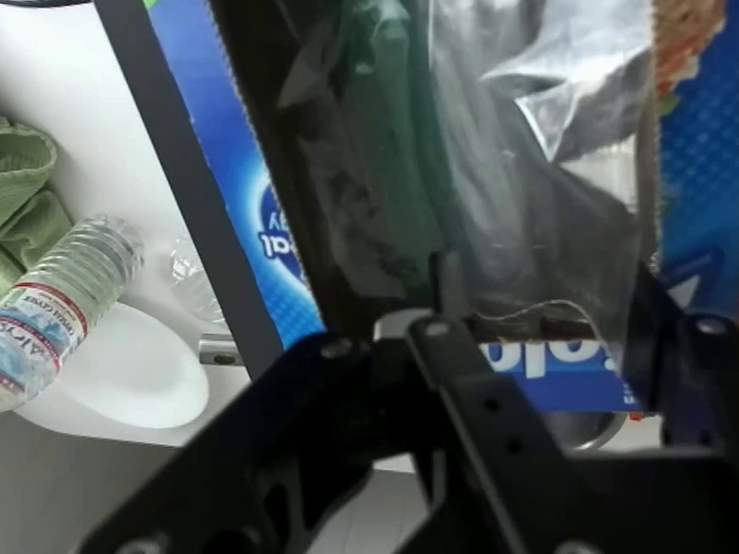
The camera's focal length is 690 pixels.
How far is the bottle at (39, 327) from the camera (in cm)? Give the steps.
Physical span ≈ 5.9 cm
Endpoints: (7, 295), (68, 356)
Span in the image = √((68 - 7)² + (356 - 295)²) = 86 px
Distance = focal length × physical span / span in the image = 690 × 5.9 / 86 = 47.3 cm
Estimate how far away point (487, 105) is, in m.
0.16
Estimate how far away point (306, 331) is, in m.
0.20
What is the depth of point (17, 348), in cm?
45.7
